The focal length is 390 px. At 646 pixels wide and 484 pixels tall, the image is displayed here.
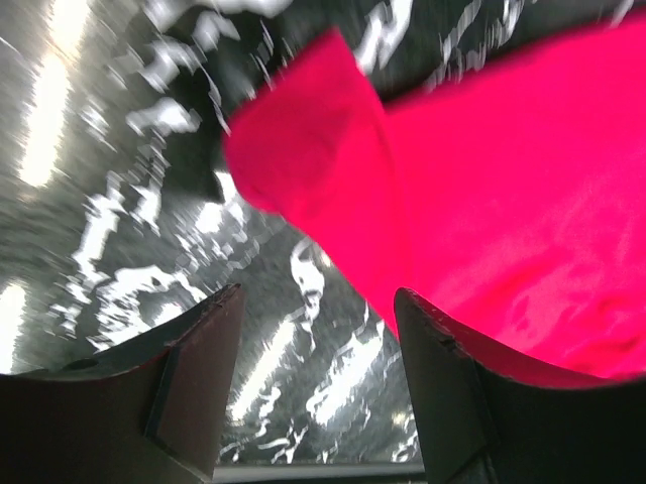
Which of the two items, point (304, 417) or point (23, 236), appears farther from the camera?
point (304, 417)

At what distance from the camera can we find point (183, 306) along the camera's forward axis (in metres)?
0.198

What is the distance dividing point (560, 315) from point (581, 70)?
0.187 meters

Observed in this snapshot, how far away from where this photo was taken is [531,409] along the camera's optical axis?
2.14 inches

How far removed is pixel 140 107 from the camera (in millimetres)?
143

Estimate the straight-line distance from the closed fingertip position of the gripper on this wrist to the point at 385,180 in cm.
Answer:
6.4

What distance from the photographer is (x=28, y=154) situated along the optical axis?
141mm

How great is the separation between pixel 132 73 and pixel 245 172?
53mm

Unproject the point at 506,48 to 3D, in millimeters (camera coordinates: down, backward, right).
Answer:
(-87, -171, 80)

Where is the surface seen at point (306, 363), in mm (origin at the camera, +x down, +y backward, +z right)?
(75, -252, -12)

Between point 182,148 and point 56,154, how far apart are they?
4.5cm

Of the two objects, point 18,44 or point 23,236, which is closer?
point 18,44

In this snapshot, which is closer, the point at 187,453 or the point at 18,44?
the point at 187,453

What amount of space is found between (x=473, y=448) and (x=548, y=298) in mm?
242

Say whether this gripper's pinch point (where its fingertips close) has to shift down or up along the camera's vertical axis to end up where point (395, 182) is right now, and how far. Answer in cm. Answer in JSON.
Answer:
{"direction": "up", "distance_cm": 4.9}

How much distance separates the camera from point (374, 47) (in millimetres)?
156

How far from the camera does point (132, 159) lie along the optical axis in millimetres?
153

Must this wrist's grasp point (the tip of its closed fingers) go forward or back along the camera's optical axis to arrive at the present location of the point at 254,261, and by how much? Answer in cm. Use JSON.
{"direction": "forward", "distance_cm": 4.7}

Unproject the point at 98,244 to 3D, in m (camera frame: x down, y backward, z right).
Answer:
(-0.001, -0.167, -0.097)

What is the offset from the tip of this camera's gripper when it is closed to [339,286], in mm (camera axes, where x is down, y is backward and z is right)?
(4, -74, 10)

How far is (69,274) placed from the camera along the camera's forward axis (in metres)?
0.171

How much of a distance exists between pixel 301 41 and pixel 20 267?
147 mm

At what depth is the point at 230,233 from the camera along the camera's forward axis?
0.183m

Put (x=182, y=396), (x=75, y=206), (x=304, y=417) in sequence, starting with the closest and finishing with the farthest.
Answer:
(x=182, y=396) → (x=75, y=206) → (x=304, y=417)

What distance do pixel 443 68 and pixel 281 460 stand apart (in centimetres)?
29.7

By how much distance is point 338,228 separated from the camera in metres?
0.185

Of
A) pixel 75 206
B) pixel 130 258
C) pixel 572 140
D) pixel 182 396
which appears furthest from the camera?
pixel 572 140
